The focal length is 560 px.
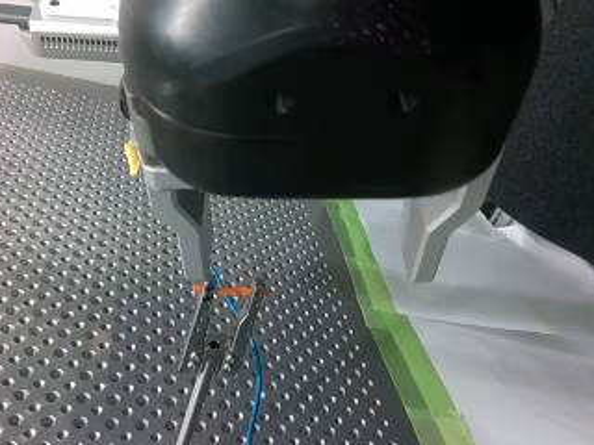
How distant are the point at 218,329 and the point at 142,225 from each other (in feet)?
0.506

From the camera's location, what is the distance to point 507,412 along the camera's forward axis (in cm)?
50.6

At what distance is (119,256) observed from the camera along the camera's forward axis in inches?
20.37

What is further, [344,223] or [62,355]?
[344,223]

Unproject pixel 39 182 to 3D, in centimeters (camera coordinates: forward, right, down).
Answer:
(57.8, -26.8, -4.2)

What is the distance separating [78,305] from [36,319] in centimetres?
3.6

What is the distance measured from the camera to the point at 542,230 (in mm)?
878

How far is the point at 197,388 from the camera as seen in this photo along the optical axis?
30.4 centimetres

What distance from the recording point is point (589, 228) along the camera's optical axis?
83.6cm

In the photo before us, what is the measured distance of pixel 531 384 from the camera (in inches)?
21.70

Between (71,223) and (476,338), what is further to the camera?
(476,338)

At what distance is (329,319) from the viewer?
0.533 m

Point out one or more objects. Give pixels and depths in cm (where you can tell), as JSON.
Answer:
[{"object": "thin post", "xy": [193, 408], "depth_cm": 31.2}, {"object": "orange band", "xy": [232, 290]}]

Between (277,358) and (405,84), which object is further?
(277,358)

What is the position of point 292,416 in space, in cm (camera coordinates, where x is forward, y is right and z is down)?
(42.4, -0.4, 14.7)

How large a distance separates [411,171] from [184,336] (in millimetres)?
397

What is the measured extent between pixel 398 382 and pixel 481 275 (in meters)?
0.280

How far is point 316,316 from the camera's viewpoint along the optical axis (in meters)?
0.532
